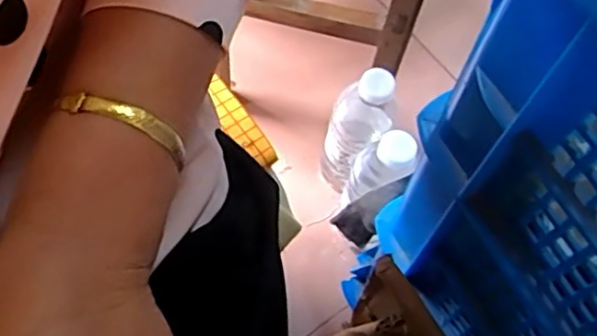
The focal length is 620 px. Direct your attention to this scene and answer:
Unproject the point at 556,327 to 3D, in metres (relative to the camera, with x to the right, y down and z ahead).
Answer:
(0.135, 0.082, 0.332)

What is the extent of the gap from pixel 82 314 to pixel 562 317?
0.807ft

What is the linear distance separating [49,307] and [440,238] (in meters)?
0.292

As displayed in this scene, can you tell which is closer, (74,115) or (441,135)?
(74,115)

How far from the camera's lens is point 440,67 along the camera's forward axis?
0.800m

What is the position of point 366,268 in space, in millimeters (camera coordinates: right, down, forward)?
(70, 102, 651)

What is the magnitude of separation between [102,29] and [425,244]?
303 mm

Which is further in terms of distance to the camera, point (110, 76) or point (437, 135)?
point (437, 135)

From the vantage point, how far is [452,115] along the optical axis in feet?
1.179

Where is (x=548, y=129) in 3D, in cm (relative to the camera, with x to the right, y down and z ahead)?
(11.0, -1.7, 27.3)

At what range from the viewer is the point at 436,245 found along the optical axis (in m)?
0.441

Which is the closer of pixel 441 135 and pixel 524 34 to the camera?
pixel 524 34

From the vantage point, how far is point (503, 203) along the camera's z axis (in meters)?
0.335

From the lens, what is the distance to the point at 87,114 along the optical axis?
21.4 cm

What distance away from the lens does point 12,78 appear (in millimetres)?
215

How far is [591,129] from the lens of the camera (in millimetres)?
252

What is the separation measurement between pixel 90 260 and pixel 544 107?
192 millimetres

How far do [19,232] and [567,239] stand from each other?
239mm

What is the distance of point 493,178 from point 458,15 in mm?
561

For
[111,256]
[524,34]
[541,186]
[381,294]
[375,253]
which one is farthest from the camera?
[375,253]

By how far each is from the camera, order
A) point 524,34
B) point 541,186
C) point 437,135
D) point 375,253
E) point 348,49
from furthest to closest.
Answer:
1. point 348,49
2. point 375,253
3. point 437,135
4. point 541,186
5. point 524,34

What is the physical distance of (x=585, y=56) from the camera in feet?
0.733

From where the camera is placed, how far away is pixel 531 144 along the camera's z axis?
0.288m
